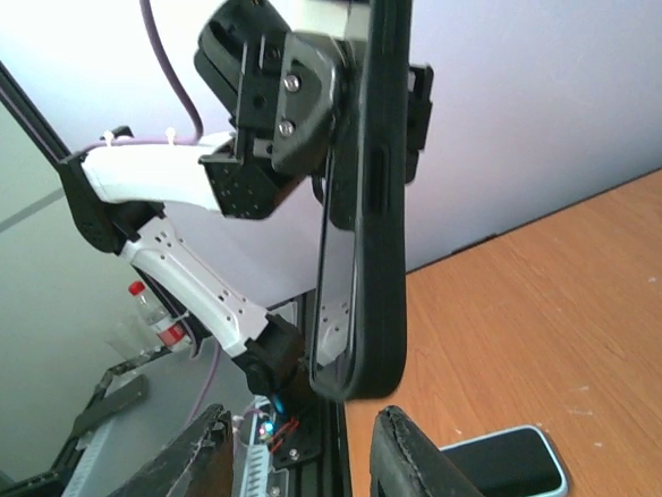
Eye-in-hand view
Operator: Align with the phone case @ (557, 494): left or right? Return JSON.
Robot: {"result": "right"}
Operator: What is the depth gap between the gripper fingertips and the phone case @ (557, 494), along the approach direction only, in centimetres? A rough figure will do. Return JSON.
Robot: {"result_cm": 19}
